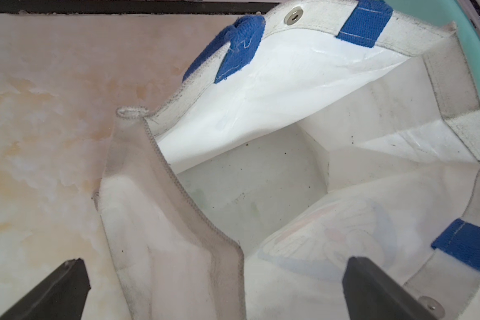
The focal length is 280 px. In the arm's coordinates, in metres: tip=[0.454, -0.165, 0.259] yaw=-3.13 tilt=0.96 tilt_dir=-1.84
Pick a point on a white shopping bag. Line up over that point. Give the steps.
White shopping bag: pixel (281, 172)
Going straight down, the gripper lands at: (131, 264)
Gap right in the image ~ 0.204 m
Gap up in the image ~ 0.114 m
Image right, in the arm's axes = (cos(yaw), sin(yaw)) = (cos(-3.13), sin(-3.13)) = (-1.000, -0.012)
Image up, in the arm's axes = (-sin(yaw), cos(yaw)) = (0.012, -1.000)
Move = gap right * image right + gap up * image up = 0.204 * (-1.000, -0.012) + 0.114 * (0.012, -1.000) = (-0.203, -0.116) m
New position = tip + move = (0.454, -0.165) + (-0.203, -0.116) = (0.251, -0.281) m
Distance to move = sqrt((-0.203)**2 + (-0.116)**2) = 0.234 m
Already lined up (within 0.02 m)? 0.234 >= 0.02, so no
